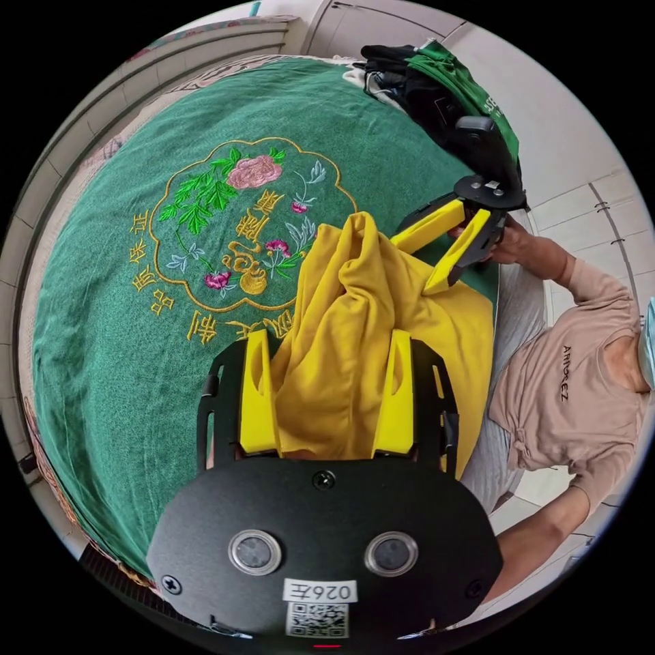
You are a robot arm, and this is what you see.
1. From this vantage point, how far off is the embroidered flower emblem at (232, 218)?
6.0 inches
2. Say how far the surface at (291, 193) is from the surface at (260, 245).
2.8 inches
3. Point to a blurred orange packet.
I don't see the blurred orange packet anywhere in the frame.
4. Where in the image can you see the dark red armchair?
The camera can't see the dark red armchair from here.
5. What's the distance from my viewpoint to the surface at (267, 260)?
6.2 inches
